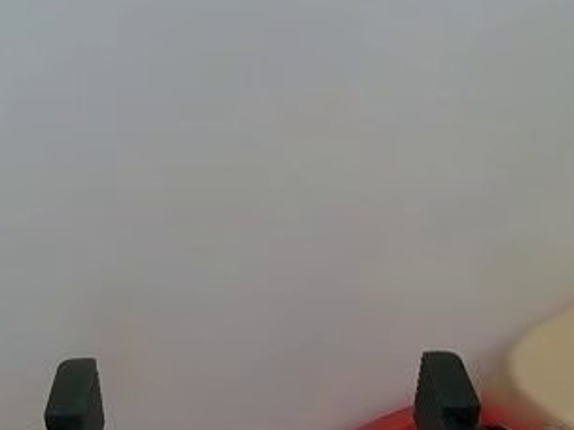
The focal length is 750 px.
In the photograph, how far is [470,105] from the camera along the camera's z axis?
422 mm

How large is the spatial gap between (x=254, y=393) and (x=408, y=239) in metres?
0.12

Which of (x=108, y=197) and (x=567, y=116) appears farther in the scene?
(x=567, y=116)

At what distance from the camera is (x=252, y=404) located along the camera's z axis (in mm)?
389

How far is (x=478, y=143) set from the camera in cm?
42.9

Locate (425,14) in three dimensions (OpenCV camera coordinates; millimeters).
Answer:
(70, -101, 398)

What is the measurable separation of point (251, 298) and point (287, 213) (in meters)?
0.05

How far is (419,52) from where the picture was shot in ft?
1.31

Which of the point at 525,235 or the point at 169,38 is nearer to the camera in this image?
the point at 169,38

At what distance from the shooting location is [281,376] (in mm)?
394

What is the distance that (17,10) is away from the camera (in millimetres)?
298

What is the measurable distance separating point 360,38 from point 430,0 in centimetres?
4.7

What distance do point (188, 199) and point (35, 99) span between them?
8.2 cm

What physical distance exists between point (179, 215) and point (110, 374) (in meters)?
0.08

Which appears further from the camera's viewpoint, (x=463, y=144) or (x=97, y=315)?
(x=463, y=144)

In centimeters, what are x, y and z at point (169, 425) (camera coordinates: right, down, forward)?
(-6.0, 10.7, 36.8)

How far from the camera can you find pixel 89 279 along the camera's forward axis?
33.3 centimetres

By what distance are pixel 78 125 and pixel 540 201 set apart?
28.0 centimetres

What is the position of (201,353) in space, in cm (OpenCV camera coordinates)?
(-4.3, 7.0, 36.8)

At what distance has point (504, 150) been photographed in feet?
1.44

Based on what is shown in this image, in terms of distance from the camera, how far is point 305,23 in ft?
1.19
